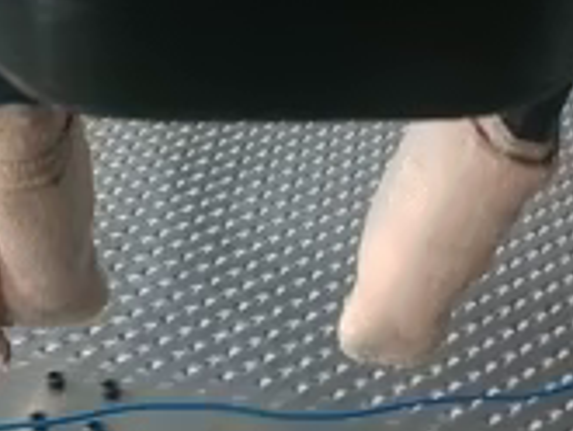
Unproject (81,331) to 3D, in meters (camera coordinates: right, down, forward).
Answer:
(-0.115, 0.066, 0.587)

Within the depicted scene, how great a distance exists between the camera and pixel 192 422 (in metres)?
0.539

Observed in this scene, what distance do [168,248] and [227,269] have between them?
4.2 centimetres

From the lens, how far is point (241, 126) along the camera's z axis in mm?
794

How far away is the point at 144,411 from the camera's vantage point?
54.1 cm

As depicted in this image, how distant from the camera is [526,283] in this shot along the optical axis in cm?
66.9

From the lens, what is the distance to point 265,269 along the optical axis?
65.3 cm

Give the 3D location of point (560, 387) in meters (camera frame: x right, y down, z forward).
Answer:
(0.148, 0.094, 0.594)

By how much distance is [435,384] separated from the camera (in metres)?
0.585

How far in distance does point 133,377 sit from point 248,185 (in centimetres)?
20.6

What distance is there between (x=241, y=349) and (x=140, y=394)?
0.068 m

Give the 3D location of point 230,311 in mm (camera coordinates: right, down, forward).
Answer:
(-32, 56, 616)

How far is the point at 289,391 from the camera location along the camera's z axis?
56.7cm

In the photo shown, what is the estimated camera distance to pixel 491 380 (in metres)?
0.594

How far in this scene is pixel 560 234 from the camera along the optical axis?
71.4 centimetres
